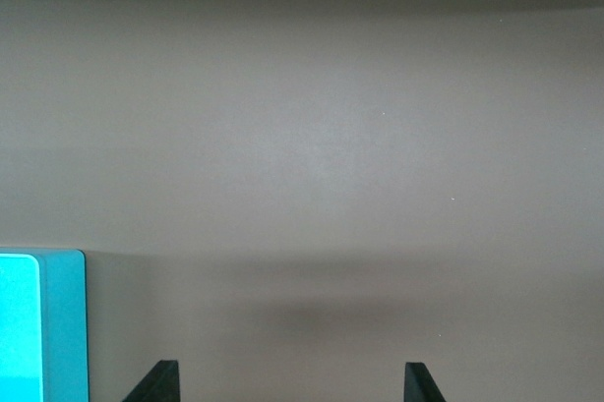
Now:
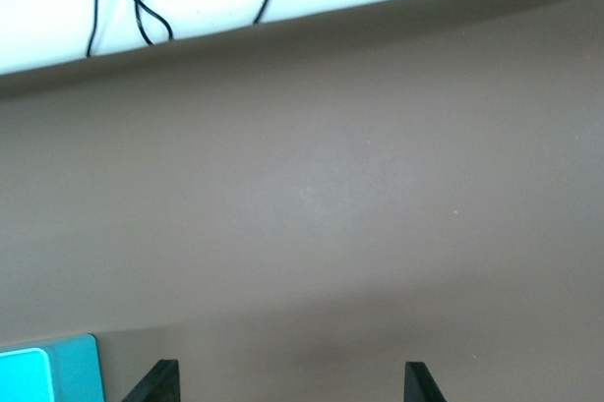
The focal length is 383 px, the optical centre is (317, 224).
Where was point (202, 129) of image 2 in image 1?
[219, 67]
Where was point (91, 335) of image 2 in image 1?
[81, 252]
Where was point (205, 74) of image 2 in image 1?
[231, 10]
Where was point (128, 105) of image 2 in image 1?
[147, 27]
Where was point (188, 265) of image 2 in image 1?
[185, 202]
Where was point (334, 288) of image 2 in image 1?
[323, 249]
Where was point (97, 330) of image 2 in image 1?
[87, 248]
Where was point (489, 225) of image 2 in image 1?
[481, 217]
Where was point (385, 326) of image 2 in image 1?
[363, 293]
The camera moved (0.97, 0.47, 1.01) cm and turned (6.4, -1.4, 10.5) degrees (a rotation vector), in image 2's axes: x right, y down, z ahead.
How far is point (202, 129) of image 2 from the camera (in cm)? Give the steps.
Match in image 1: (219, 67)
Lens distortion: small
Without the rotation = (219, 67) rotated by (-6.4, 1.4, -10.5) degrees = (210, 134)
Disparity in x = 210 - 202 = 8 px, too small to triangulate
Estimated depth ≈ 54.1 cm
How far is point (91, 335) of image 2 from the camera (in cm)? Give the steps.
Match in image 1: (81, 252)
Lens distortion: small
Without the rotation = (81, 252) rotated by (-6.4, 1.4, -10.5) degrees = (102, 337)
Disparity in x = 102 - 91 = 11 px
Pixels from centre = 102 - 317 = -215 px
Depth = (focal length · move right - pixels from centre · move ahead) / disparity = (383 · 0.97 - (-215) · 1.01) / 11 = (371.51 - (-217.15)) / 11 = 588.66 / 11 = 53.5 cm
